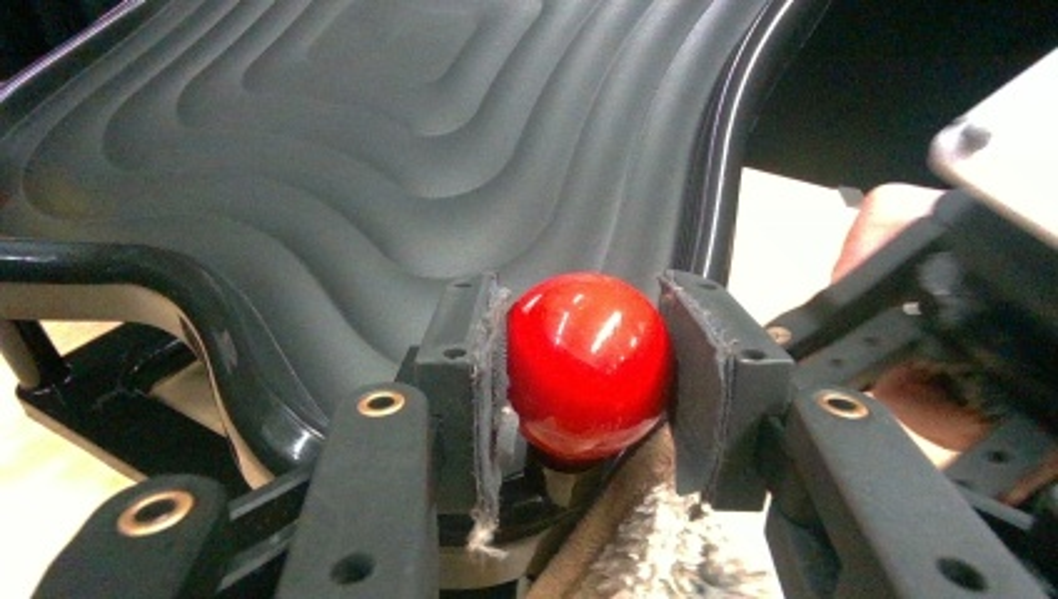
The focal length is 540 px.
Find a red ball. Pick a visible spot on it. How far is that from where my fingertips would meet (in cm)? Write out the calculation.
Where the fingertips would meet: at (577, 310), depth ≈ 11.2 cm
Red ball: at (587, 368), depth ≈ 9.2 cm
Ahead = object depth - fingertip depth = 9.2 - 11.2 = -2.0 cm
Right of the fingertips ≈ 0.0 cm
Down from the fingertips ≈ 1.0 cm
Distance = √(ahead² + right² + down²) = √((-2.0)² + 0.0² + 1.0²) = 2.2 cm
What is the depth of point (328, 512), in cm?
5.5
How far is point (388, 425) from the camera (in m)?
0.068
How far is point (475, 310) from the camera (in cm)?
9.0
